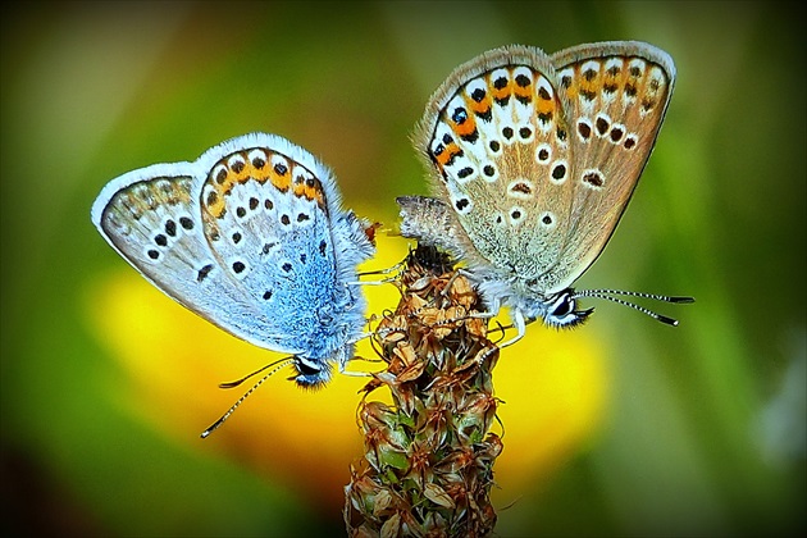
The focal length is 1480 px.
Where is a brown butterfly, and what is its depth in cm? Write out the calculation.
Pixel: (539, 169)
Edges: (480, 292), (598, 44)
Apparent size = √((598 − 480)² + (292 − 44)²) = 275 px
Actual size ≈ 1.5 cm
Distance from the camera = focal length × actual size / apparent size = 1480 × 1.5 / 275 = 8.1 cm
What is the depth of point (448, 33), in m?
0.111
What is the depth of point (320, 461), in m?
0.103
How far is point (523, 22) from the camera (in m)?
0.111
